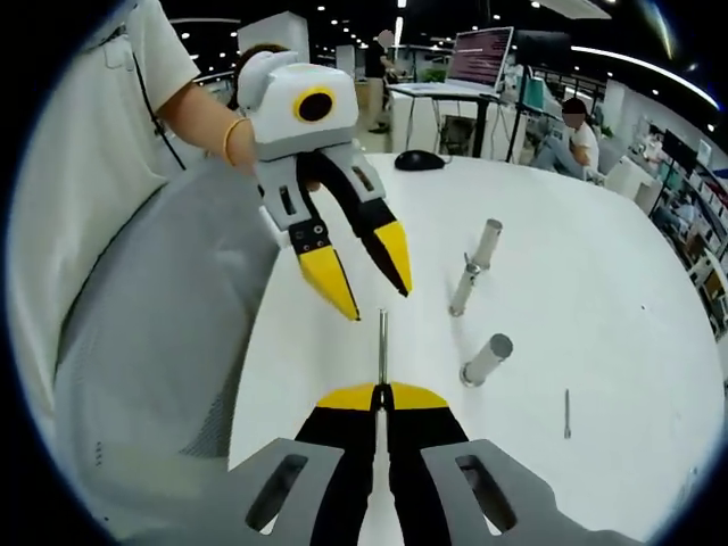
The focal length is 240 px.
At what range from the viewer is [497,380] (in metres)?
0.19

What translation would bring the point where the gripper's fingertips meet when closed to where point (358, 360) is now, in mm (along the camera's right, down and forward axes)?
(-20, 14, 85)

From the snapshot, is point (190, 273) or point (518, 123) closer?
point (190, 273)

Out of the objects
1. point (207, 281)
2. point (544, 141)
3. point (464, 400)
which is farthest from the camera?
point (544, 141)

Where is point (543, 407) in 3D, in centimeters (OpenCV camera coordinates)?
(15.9, 12.5, 16.2)

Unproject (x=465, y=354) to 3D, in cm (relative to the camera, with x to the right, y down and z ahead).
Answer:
(8.5, 7.4, 20.9)

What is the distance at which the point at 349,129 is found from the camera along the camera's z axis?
0.16m

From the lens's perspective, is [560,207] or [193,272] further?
[560,207]

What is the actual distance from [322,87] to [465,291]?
0.20m

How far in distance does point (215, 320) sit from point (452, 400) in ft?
0.86

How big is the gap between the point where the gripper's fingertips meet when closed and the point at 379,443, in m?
0.08

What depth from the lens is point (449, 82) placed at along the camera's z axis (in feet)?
2.11

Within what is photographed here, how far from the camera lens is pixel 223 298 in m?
0.25

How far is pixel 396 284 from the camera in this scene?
0.16 meters

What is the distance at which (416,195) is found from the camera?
1.305 ft

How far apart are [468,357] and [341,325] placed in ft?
0.42

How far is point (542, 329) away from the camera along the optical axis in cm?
21.9

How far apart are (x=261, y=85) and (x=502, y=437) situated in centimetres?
32.2

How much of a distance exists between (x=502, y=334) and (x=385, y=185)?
1.152 ft

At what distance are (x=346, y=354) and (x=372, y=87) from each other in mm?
3834

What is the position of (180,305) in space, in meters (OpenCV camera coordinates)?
(-0.203, 0.030, 0.188)

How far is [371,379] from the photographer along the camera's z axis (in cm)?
19.8

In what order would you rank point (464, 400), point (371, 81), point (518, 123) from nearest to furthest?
point (464, 400), point (518, 123), point (371, 81)

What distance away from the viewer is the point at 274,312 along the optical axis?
9.63 inches

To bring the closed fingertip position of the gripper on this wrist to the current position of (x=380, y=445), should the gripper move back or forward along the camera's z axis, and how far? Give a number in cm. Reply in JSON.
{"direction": "forward", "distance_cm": 3.2}

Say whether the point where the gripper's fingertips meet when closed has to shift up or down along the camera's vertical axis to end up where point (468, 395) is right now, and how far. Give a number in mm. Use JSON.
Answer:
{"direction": "down", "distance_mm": 42}

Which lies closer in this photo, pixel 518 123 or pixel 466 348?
pixel 466 348
